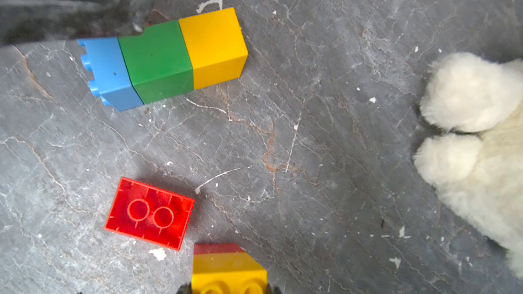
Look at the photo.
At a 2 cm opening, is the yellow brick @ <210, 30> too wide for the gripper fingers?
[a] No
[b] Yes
[b] Yes
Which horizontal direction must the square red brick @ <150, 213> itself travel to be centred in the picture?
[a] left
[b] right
[b] right
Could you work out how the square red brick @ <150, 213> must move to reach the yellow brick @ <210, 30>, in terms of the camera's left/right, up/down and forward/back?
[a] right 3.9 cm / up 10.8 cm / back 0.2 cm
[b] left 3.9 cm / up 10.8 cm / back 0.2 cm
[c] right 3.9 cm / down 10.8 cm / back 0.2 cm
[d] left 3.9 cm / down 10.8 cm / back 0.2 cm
[a] right 3.9 cm / up 10.8 cm / back 0.2 cm
